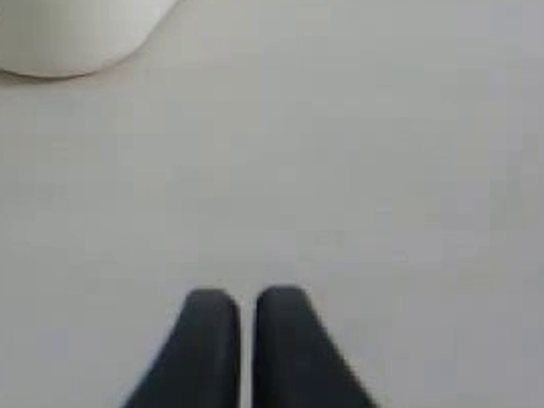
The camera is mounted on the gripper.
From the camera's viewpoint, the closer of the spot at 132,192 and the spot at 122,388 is the spot at 122,388.
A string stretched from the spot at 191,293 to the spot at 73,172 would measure 90 mm.
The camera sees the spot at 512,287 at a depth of 368 mm.
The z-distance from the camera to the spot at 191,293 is 359 mm.
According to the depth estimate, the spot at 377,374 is 339 mm from the camera.
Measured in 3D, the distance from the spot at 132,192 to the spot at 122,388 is 96 mm.
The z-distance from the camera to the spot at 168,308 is 360 mm.
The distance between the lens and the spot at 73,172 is 415 mm.
